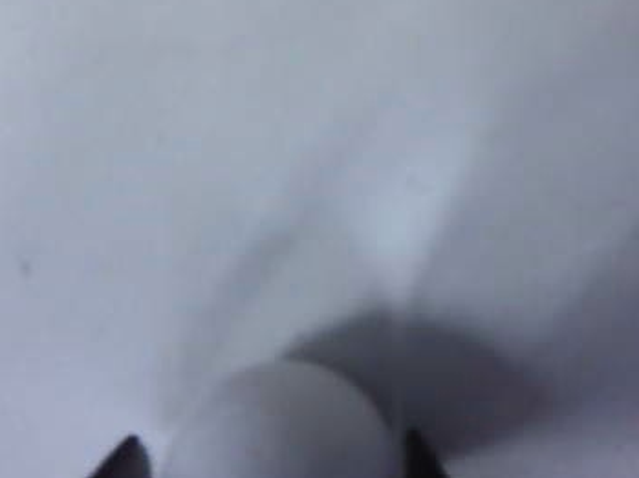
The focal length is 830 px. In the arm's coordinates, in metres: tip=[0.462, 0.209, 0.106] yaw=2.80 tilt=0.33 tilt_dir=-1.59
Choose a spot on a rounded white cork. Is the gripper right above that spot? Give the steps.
Rounded white cork: at (284, 462)
Going straight down, the gripper lands at: (280, 444)
Gap right in the image ≈ 0.002 m
Gap up in the image ≈ 0.005 m, ignoring height (the point only appears below the landing spot because of the viewpoint)
Image right, in the arm's axes = (cos(yaw), sin(yaw)) = (cos(2.80), sin(2.80)) = (-0.942, 0.335)
Image up, in the arm's axes = (-sin(yaw), cos(yaw)) = (-0.335, -0.942)
Move = gap right × image right + gap up × image up = 0.002 × (-0.942, 0.335) + 0.005 × (-0.335, -0.942) = (-0.004, -0.004) m
Target = tip + move = (0.462, 0.209) + (-0.004, -0.004) = (0.458, 0.205) m
Distance to move = √((-0.004)² + (-0.004)²) = 0.006 m
Lined up (within 0.02 m)? 0.006 < 0.02, so yes
